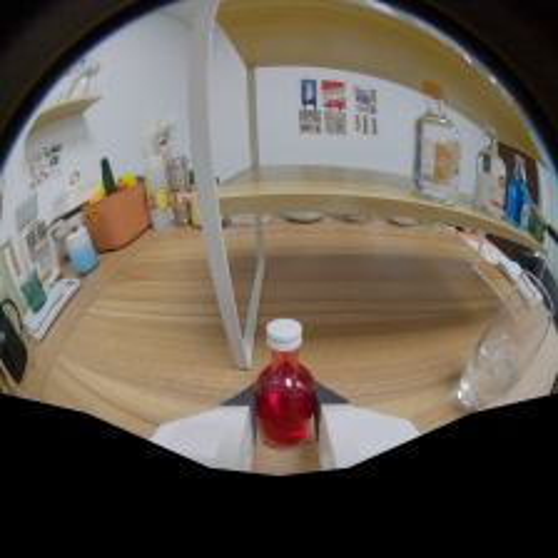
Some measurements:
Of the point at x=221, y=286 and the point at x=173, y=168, the point at x=173, y=168 is higher.
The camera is 18.1 cm above the work surface.
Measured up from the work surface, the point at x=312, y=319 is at 0.0 cm.
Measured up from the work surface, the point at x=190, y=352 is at 0.0 cm.
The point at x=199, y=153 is 18.3 cm above the work surface.
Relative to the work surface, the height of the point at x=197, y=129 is 19.7 cm.
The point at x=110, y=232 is 5.8 cm above the work surface.
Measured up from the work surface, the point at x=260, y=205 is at 15.2 cm.
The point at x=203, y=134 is 19.4 cm above the work surface.
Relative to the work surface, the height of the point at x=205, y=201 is 15.7 cm.
